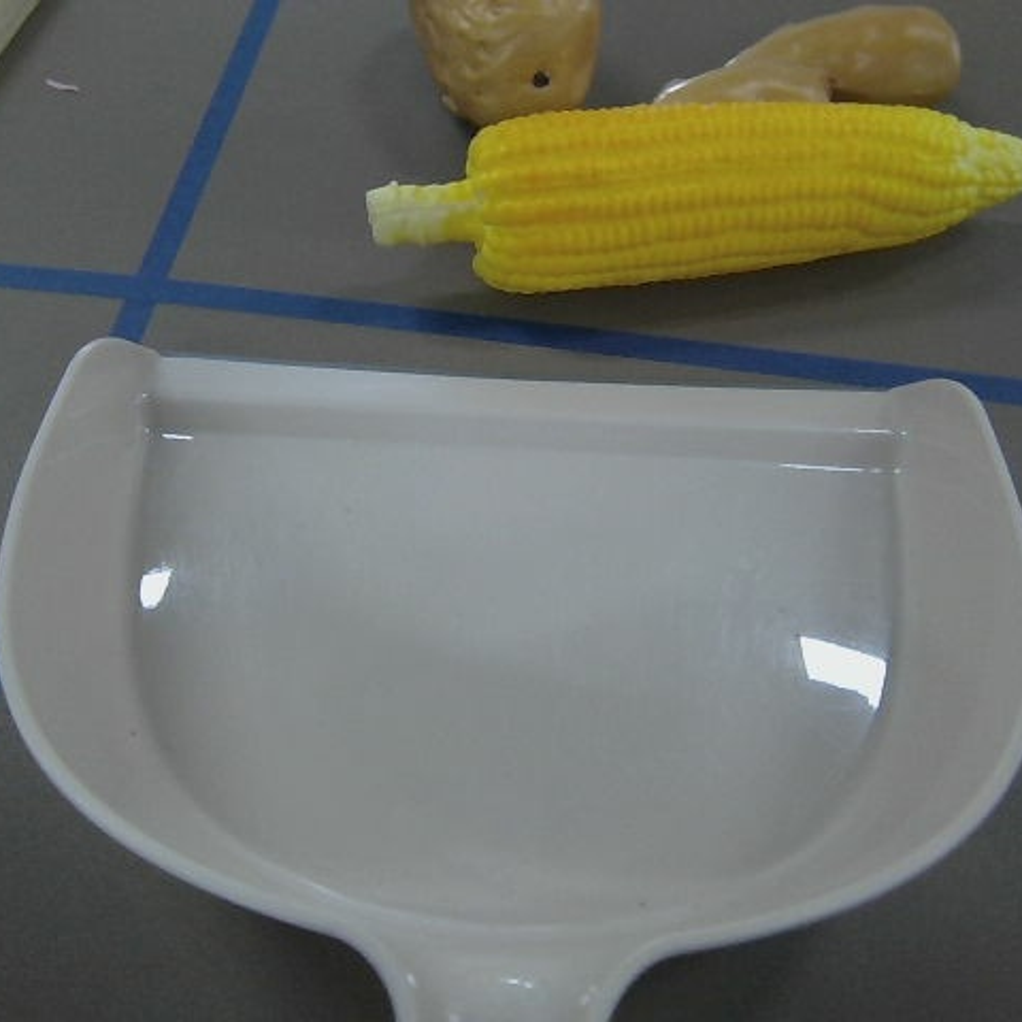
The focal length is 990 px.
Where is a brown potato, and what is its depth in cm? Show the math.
Pixel: (505, 58)
Opposite edges: (429, 62), (595, 62)
Apparent size = 595 - 429 = 166 px
Real size ≈ 5.5 cm
Distance = focal length × real size / apparent size = 990 × 5.5 / 166 = 32.8 cm
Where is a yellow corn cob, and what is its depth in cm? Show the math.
Pixel: (646, 192)
Opposite edges: (698, 106), (712, 273)
Apparent size = √((712 - 698)² + (273 - 106)²) = 168 px
Real size ≈ 4.7 cm
Distance = focal length × real size / apparent size = 990 × 4.7 / 168 = 27.7 cm
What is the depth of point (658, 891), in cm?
21.6
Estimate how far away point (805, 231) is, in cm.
29.0
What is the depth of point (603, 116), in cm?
28.4
